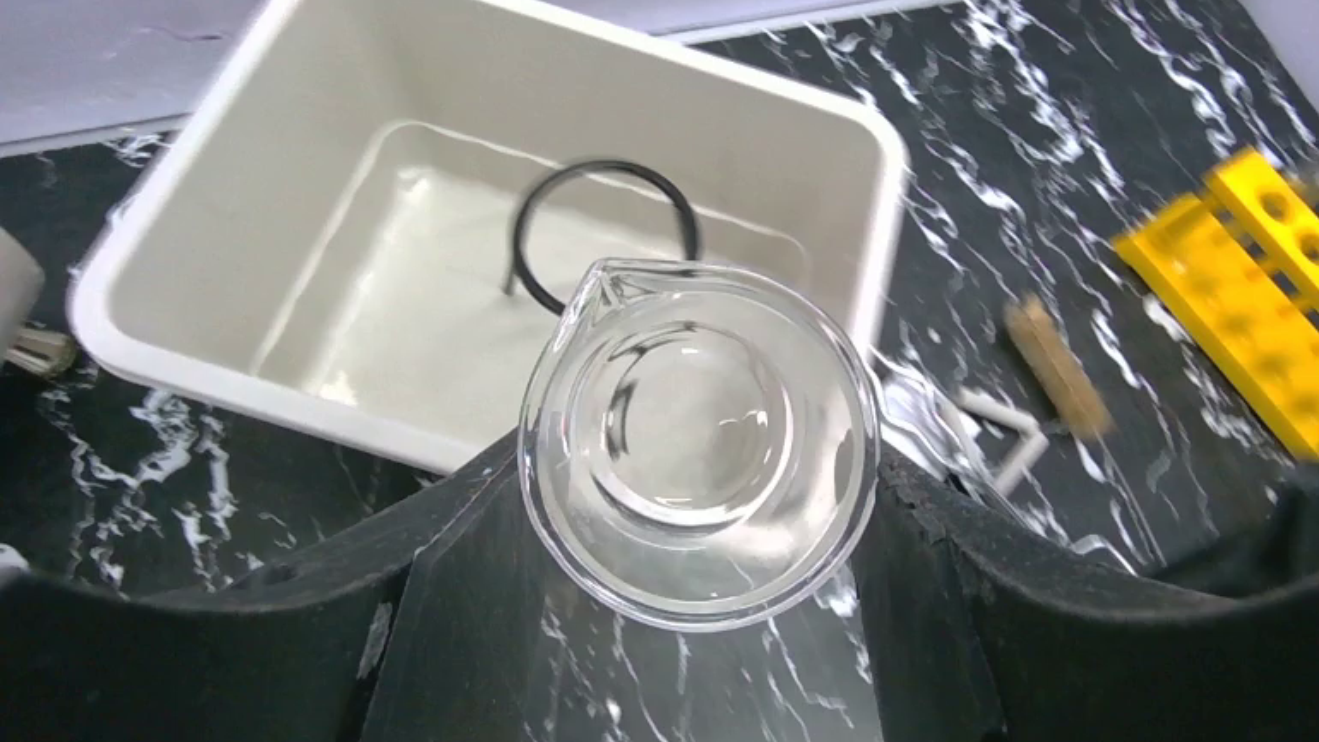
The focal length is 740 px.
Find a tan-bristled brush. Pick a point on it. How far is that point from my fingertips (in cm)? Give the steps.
Where the fingertips would meet: pixel (701, 438), depth ≈ 14.9 cm
Tan-bristled brush: pixel (1032, 326), depth ≈ 45.8 cm
Ahead = object depth - fingertip depth = 45.8 - 14.9 = 30.9 cm
Right of the fingertips ≈ 20.0 cm
Down from the fingertips ≈ -3.2 cm
Total distance = √(ahead² + right² + down²) = √(30.9² + 20.0² + (-3.2)²) = 36.9 cm
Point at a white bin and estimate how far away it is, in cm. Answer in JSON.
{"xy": [285, 295], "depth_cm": 37.8}
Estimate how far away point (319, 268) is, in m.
0.397
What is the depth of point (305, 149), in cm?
36.2
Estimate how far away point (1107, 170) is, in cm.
54.2
